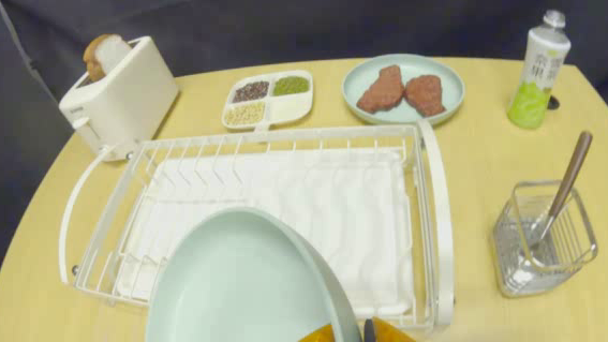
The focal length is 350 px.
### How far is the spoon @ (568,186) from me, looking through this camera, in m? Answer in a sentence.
The spoon @ (568,186) has a depth from the camera of 0.25 meters.

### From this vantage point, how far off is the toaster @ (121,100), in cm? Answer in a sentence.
From the viewpoint of this photo, the toaster @ (121,100) is 48 centimeters away.

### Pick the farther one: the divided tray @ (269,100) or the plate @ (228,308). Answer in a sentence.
Of the divided tray @ (269,100) and the plate @ (228,308), the more distant from the viewpoint is the divided tray.

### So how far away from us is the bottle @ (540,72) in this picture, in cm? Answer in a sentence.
Relative to the camera, the bottle @ (540,72) sits at a depth of 37 centimeters.

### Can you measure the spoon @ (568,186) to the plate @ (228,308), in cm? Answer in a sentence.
The actual distance between the spoon @ (568,186) and the plate @ (228,308) is close to 31 centimeters.

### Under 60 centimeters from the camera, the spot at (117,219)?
yes

